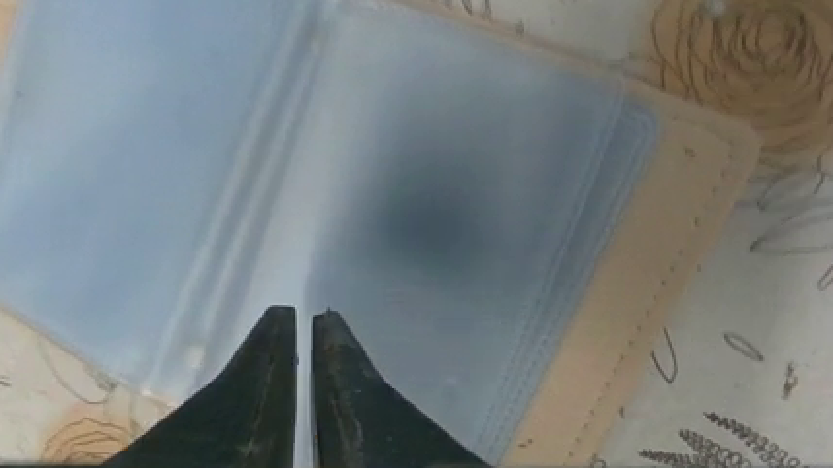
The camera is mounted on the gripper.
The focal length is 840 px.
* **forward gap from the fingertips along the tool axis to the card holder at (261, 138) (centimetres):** 4.1
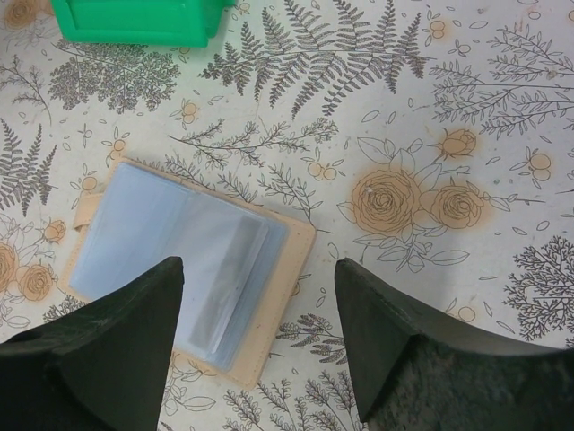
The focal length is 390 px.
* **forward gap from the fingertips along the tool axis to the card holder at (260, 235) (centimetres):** 6.7
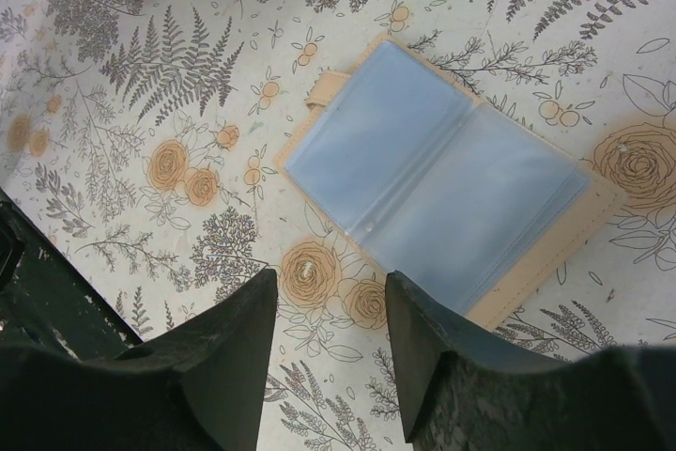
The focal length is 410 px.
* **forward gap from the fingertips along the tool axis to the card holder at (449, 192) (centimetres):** 6.5
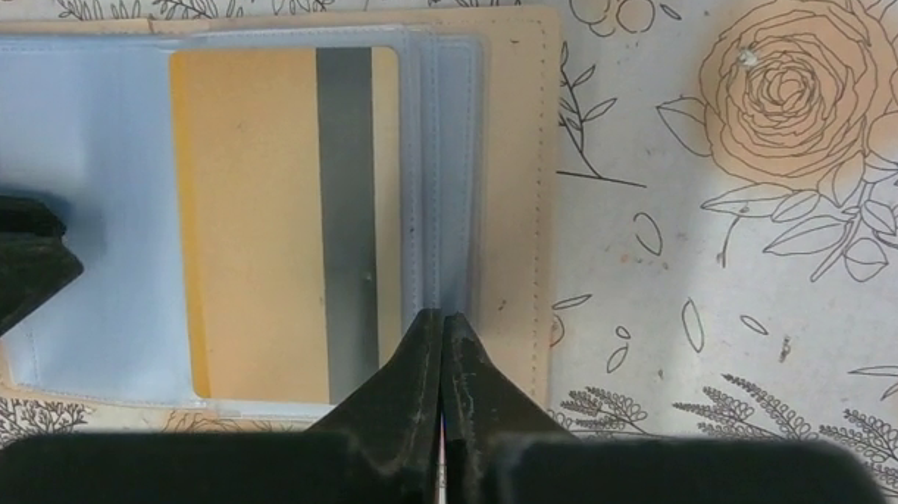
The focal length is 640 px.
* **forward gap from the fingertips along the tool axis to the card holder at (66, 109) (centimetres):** 4.9
